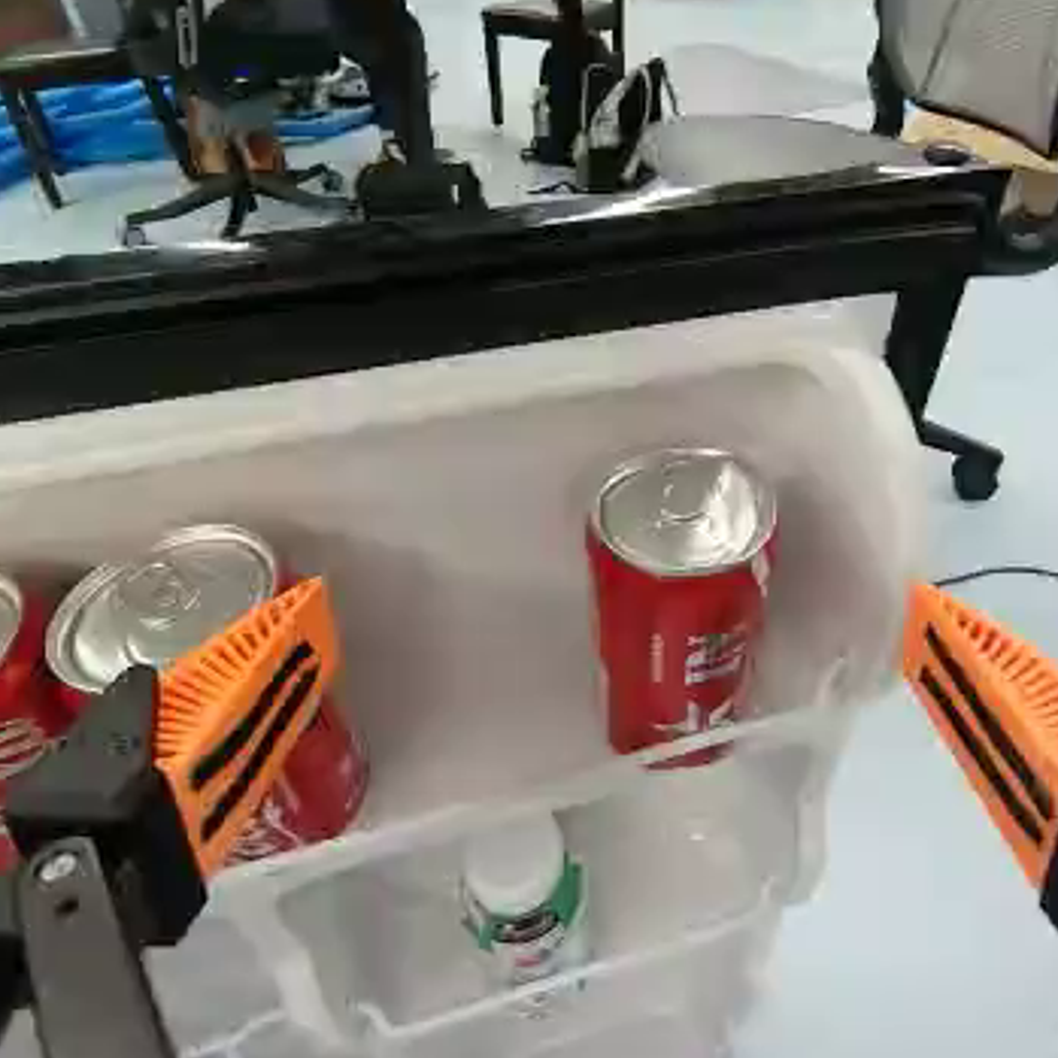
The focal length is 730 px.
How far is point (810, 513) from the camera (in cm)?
23.4
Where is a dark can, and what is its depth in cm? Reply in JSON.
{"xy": [147, 610], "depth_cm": 18.3}
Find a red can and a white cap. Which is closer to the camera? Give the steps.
Red can: pixel (686, 519), depth: about 20.7 cm
White cap: pixel (510, 871), depth: about 29.2 cm
Comparison: 20.7 < 29.2
Answer: red can
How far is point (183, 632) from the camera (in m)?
0.18
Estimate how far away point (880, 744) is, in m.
0.94
